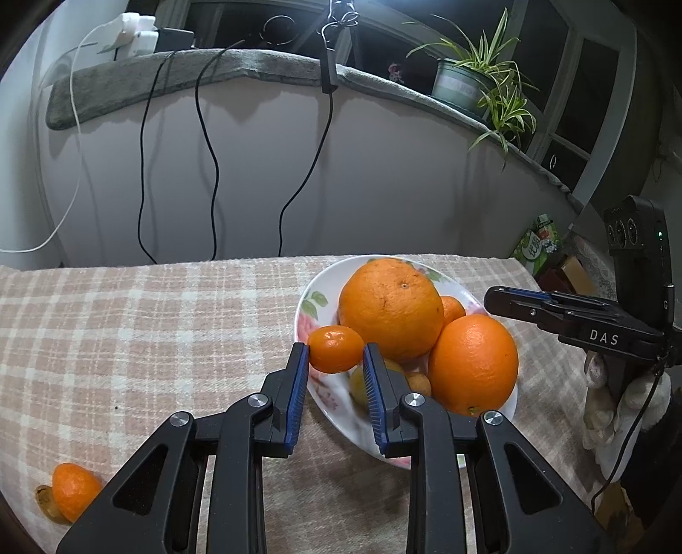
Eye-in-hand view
Seen from the camera, of the small tangerine at (336, 349) and the point at (230, 339) the further one is the point at (230, 339).
Seen from the camera, of the checked beige cloth at (149, 333) and the potted plant at (477, 81) the further one is the potted plant.
Seen from the camera, of the plate at (304, 307) and the point at (471, 214) the further one is the point at (471, 214).
